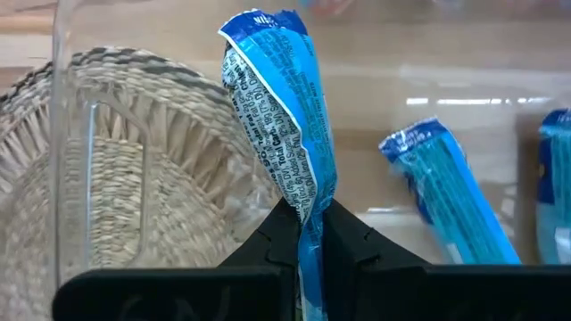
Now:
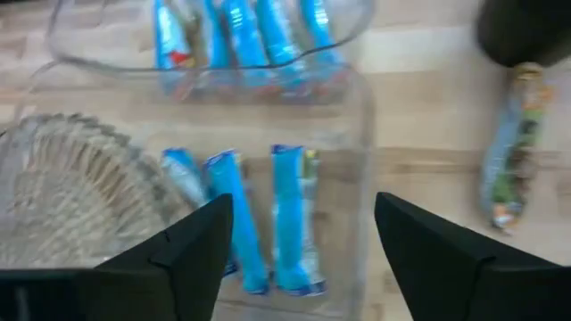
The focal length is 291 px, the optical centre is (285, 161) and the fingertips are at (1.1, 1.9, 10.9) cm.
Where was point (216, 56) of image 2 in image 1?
out of view
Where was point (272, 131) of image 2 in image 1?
[524, 77]
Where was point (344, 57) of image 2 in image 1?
out of view
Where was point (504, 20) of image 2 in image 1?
out of view
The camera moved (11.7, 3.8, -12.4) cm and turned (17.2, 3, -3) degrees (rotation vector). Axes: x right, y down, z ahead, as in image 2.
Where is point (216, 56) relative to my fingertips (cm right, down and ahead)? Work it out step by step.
Match in image 1: out of view, so can't triangulate
Estimated depth ≈ 28.3 cm
Right of the camera = (x - centre x) · depth / focal length = (216 - 285) · 28.3 / 291 = -6.7 cm
Down from the camera = (y - centre y) · depth / focal length = (56 - 161) · 28.3 / 291 = -10.2 cm
Offset = (right, down, depth) - fingertips = (-6.7, -10.2, 28.3) - (1.1, 1.9, 10.9) = (-7.8, -12.1, 17.4) cm
Would closing now pinch that exact spot? no
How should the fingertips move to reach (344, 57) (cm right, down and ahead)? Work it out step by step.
Match in image 1: out of view, so can't triangulate
Estimated depth ≈ 28.7 cm
Right of the camera = (x - centre x) · depth / focal length = (344 - 285) · 28.7 / 291 = 5.8 cm
Down from the camera = (y - centre y) · depth / focal length = (57 - 161) · 28.7 / 291 = -10.3 cm
Offset = (right, down, depth) - fingertips = (5.8, -10.3, 28.7) - (1.1, 1.9, 10.9) = (4.7, -12.2, 17.8) cm
Would closing now pinch that exact spot? no
